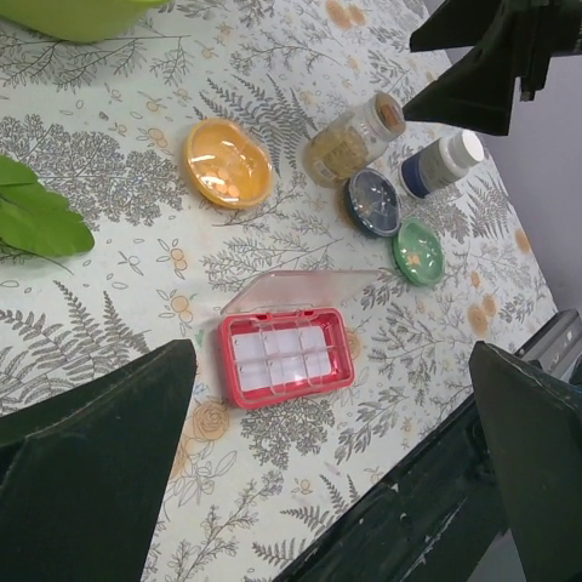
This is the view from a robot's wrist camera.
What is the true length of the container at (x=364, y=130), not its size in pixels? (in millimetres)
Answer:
I'd guess 100 millimetres.
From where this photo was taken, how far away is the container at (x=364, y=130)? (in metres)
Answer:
Close to 0.402 metres.
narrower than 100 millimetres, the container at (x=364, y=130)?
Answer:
yes
